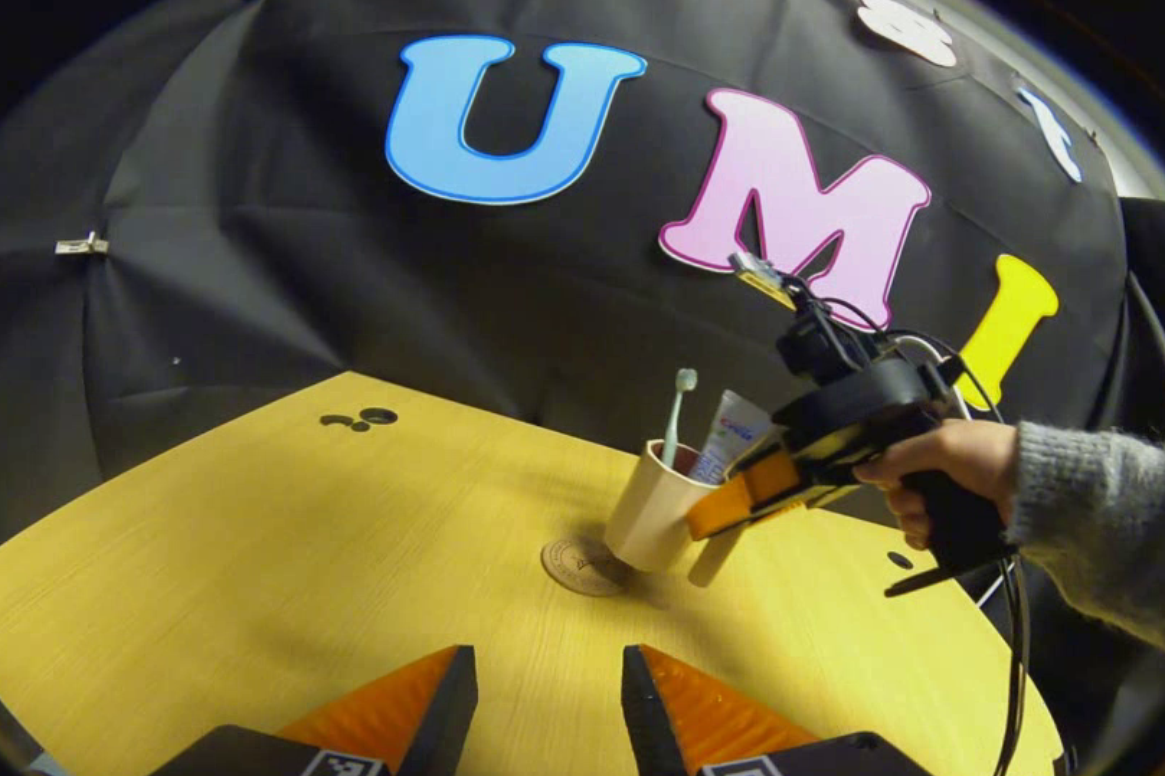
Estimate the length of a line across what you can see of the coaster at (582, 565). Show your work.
True size: about 8.9 cm
Edge pixels: (540, 555), (627, 576)
Size in pixels = sqrt((627 - 540)^2 + (576 - 555)^2) = 89 px
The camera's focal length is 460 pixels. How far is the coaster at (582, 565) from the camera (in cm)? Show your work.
Depth = focal length * true size / size in pixels = 460 * 8.9 / 89 = 46.0 cm
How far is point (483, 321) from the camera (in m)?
0.630
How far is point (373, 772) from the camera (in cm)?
6.8
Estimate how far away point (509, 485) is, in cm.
54.2
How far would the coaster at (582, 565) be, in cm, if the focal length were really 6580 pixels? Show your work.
Depth = focal length * true size / size in pixels = 6580 * 8.9 / 89 = 658.0 cm
